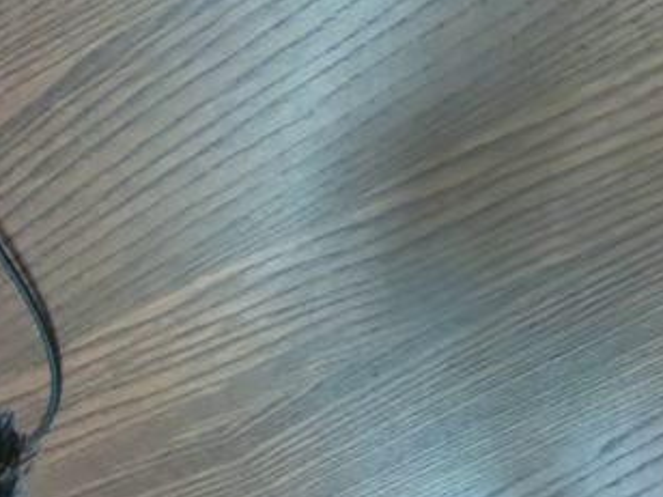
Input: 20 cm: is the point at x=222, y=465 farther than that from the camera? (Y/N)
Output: Y
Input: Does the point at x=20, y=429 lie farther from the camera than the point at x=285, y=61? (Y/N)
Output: Y
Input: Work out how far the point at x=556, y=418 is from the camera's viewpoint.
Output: 34.7 cm
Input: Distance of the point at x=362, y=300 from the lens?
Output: 34.3 cm
